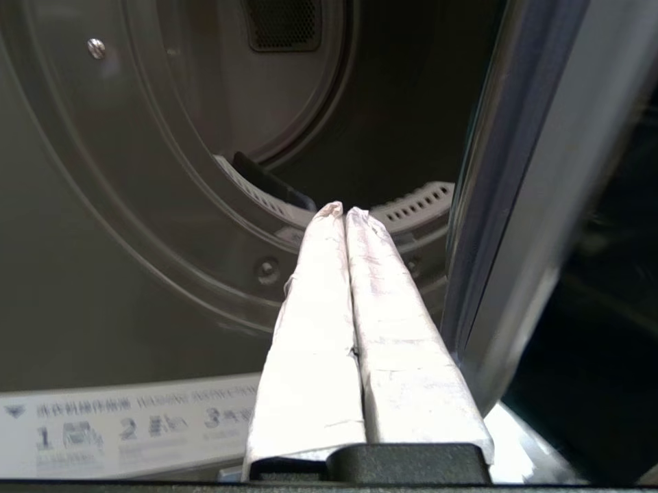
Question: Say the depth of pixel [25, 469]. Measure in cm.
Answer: Around 32.1 centimeters.

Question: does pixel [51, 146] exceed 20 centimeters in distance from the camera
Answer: Yes

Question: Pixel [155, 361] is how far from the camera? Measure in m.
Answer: About 0.344 meters.

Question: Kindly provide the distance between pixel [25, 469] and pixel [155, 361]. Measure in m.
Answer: roughly 0.124 meters

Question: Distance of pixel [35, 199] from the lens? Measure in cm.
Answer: About 26.6 centimeters.

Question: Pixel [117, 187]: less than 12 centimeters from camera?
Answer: No

